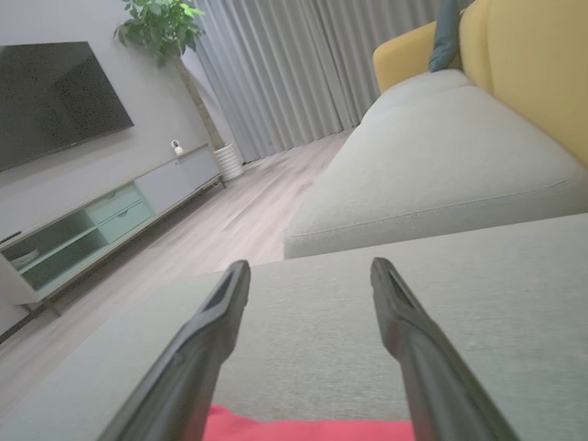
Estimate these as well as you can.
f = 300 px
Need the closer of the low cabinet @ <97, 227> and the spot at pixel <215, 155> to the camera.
The low cabinet @ <97, 227>.
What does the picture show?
A gripper is held over a grey sofa seat with something red between its fingers, in a living room seen at a tilt.
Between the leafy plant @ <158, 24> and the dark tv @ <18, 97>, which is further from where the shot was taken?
The leafy plant.
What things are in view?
sofa, cushion, TV, cabinet, potted plant, curtains, gripper, red item
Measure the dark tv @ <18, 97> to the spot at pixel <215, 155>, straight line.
Around 1.66 m.
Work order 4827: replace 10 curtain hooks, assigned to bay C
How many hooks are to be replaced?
10 curtain hooks
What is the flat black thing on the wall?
a television
